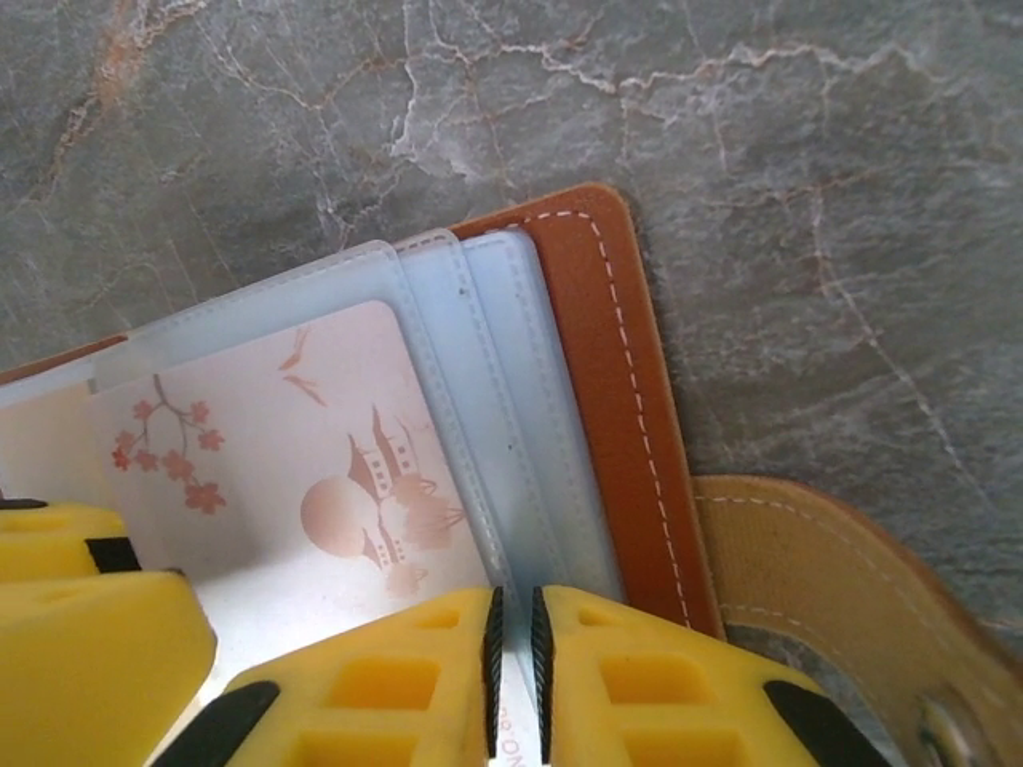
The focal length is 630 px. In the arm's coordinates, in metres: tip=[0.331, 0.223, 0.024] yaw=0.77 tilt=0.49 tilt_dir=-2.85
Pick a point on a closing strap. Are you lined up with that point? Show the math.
Closing strap: at (804, 568)
Spot straight below the gripper: (520, 613)
Gap right in the picture: about 0.037 m
Gap up in the picture: about 0.014 m
Picture right, in the arm's axes = (cos(yaw), sin(yaw)) = (cos(0.77), sin(0.77)) = (0.718, 0.696)
Picture up, in the arm's axes = (-sin(yaw), cos(yaw)) = (-0.696, 0.718)
Move = gap right * picture right + gap up * picture up = 0.037 * (0.718, 0.696) + 0.014 * (-0.696, 0.718) = (0.017, 0.036) m
Target = tip + move = (0.331, 0.223) + (0.017, 0.036) = (0.348, 0.259) m
Length of the move = sqrt(0.017^2 + 0.036^2) = 0.040 m
Lined up (within 0.02 m)? 0.040 >= 0.02, so no
